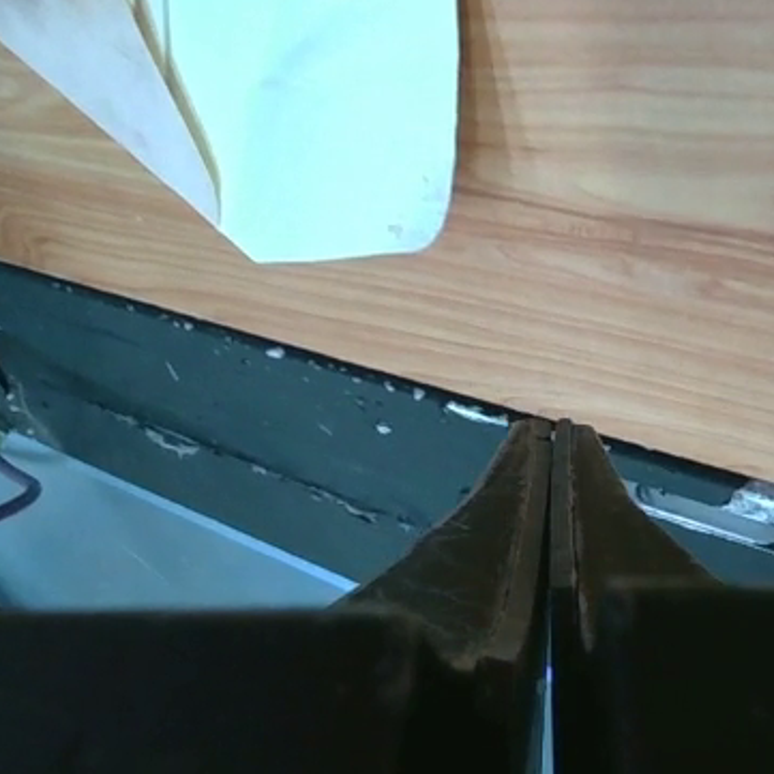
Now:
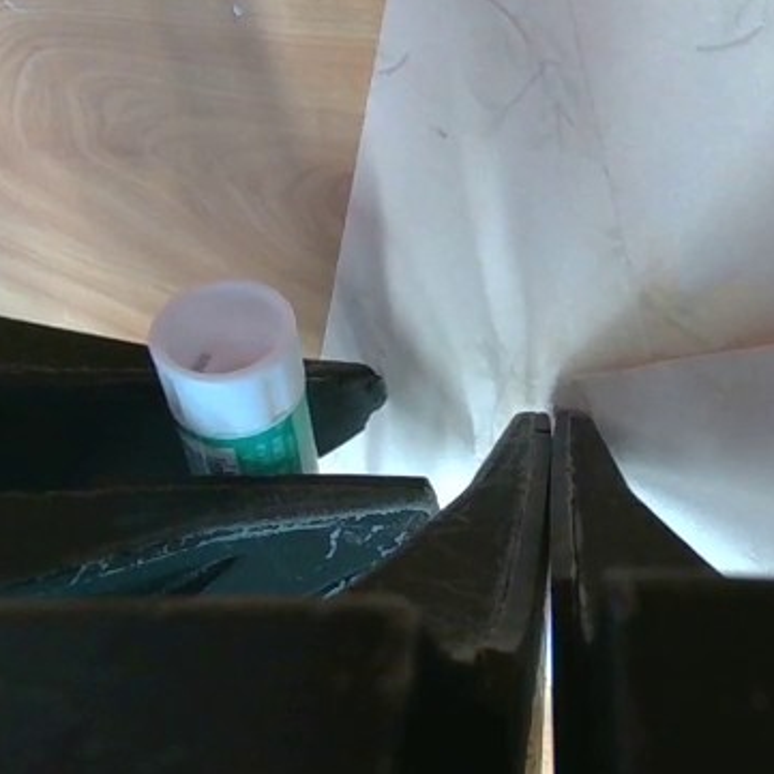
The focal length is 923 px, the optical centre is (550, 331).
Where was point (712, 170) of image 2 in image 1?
out of view
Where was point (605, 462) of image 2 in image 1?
on the gripper
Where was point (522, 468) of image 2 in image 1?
on the gripper
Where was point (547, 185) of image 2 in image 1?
out of view
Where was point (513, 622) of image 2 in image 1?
on the gripper
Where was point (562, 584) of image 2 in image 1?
on the gripper
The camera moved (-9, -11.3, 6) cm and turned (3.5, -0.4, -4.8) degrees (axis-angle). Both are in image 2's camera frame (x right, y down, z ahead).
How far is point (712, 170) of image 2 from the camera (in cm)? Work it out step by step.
In image 1: out of view, so can't triangulate
Estimated depth ≈ 11.1 cm
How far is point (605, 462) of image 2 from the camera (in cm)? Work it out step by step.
In image 1: it moves with the camera, so can't triangulate
Estimated depth ≈ 11.8 cm
